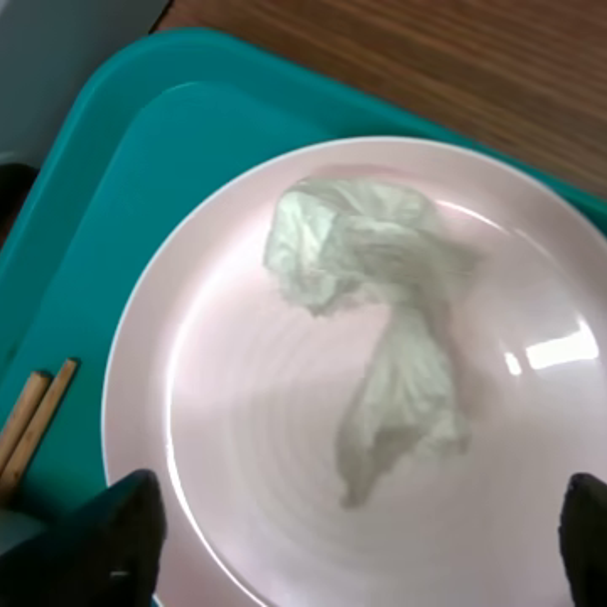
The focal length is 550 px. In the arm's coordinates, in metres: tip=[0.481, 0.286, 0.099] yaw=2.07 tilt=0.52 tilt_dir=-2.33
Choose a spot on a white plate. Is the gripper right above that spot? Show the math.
White plate: pixel (235, 371)
Spot straight below the gripper: (406, 425)
Error right in the picture ≈ -0.063 m
Error up in the picture ≈ 0.016 m
Picture right, in the arm's axes = (cos(yaw), sin(yaw)) = (cos(2.07), sin(2.07)) = (-0.479, 0.878)
Picture up, in the arm's axes = (-sin(yaw), cos(yaw)) = (-0.878, -0.479)
Move = error right × picture right + error up × picture up = -0.063 × (-0.479, 0.878) + 0.016 × (-0.878, -0.479) = (0.016, -0.063) m
Goal = tip + move = (0.481, 0.286) + (0.016, -0.063) = (0.497, 0.223) m
Distance to move = √(0.016² + (-0.063)²) = 0.065 m
Lined up (within 0.02 m)? 0.065 ≥ 0.02, so no
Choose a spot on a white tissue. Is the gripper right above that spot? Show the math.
White tissue: pixel (358, 247)
Spot straight below the gripper: (406, 425)
Error right in the picture ≈ -0.017 m
Error up in the picture ≈ 0.059 m
Picture right, in the arm's axes = (cos(yaw), sin(yaw)) = (cos(2.07), sin(2.07)) = (-0.479, 0.878)
Picture up, in the arm's axes = (-sin(yaw), cos(yaw)) = (-0.878, -0.479)
Move = error right × picture right + error up × picture up = -0.017 × (-0.479, 0.878) + 0.059 × (-0.878, -0.479) = (-0.044, -0.043) m
Goal = tip + move = (0.481, 0.286) + (-0.044, -0.043) = (0.437, 0.243) m
Distance to move = √((-0.044)² + (-0.043)²) = 0.062 m
Lined up (within 0.02 m)? 0.062 ≥ 0.02, so no
